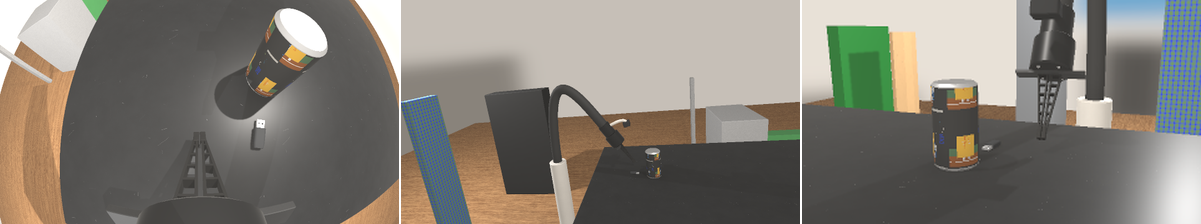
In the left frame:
Prompt: Teleop check: in the wrist view, should I jog up or down to line up with the USB stick, and how far? Reply in plain English.
Response: In end-effector coordinates, the vertical delta from the gripper's pointing axis to the USB stick is 0.7 cm down.

Prompt: Which way should I jog the tool to line it up with the USB stick, left or right? Reply in plain English.
Response: Measured against the claw, the USB stick lies right.

Prompt: how far is the USB stick in front of gripper along the direction its pointing
Reply in plain English.
Response: In the gripper's forward direction, the gap from the tips to the USB stick measures 1.1 cm.

